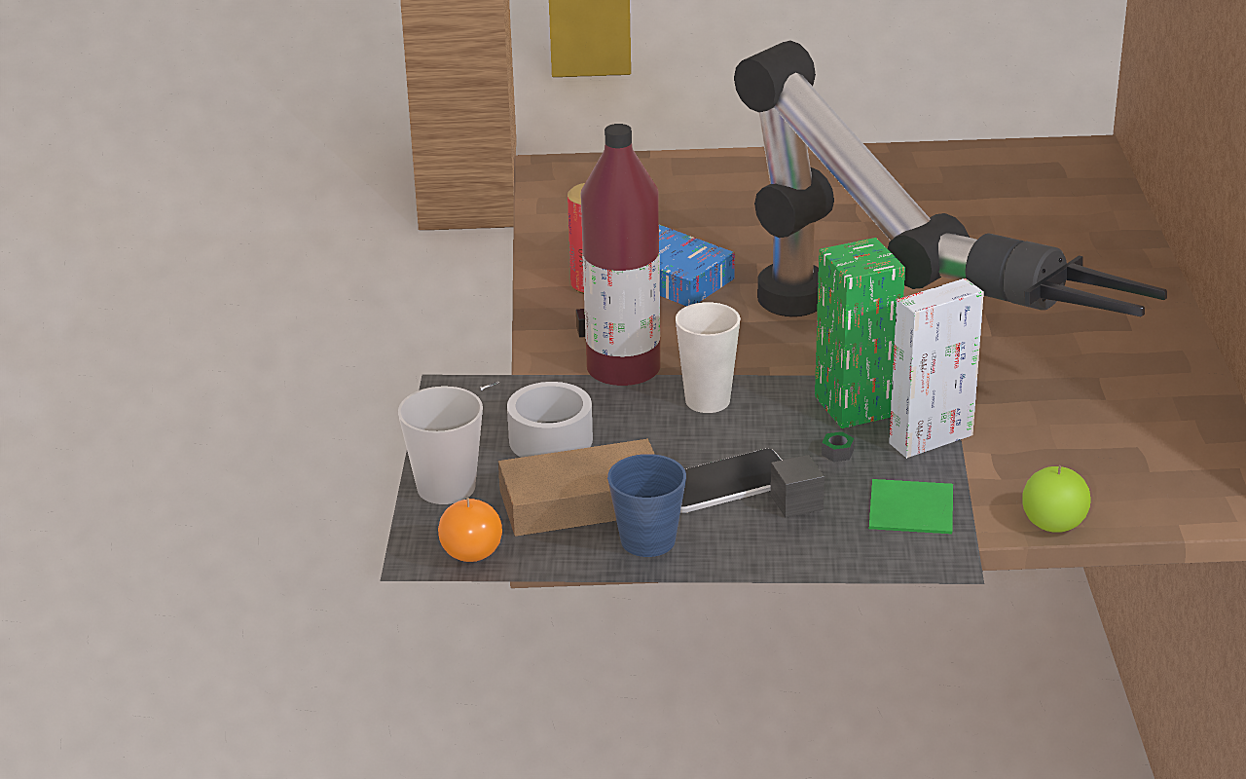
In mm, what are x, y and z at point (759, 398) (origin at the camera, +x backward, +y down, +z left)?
(-2638, 11, -159)

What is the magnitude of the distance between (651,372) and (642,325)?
0.070 meters

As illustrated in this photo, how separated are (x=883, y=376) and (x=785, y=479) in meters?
0.215

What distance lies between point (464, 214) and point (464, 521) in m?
2.132

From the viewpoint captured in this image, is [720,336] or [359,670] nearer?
[720,336]

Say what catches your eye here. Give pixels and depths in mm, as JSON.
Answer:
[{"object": "nut", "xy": [837, 446], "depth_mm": 2522}, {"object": "box", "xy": [563, 487], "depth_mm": 2426}]

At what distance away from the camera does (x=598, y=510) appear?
242.9 centimetres

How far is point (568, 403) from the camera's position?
258.6 cm

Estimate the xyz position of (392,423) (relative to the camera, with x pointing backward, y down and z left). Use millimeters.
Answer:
(-3873, 57, 392)

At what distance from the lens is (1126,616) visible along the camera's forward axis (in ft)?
10.577

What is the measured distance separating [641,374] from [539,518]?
12.33 inches

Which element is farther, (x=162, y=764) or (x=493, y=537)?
(x=162, y=764)

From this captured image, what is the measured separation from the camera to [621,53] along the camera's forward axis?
196.55 inches

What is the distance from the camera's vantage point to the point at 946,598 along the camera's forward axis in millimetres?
3438

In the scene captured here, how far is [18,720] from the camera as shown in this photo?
3.246 metres

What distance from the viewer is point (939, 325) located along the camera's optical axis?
8.055ft

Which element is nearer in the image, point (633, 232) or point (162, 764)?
point (633, 232)

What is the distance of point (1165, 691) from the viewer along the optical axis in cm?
302.0
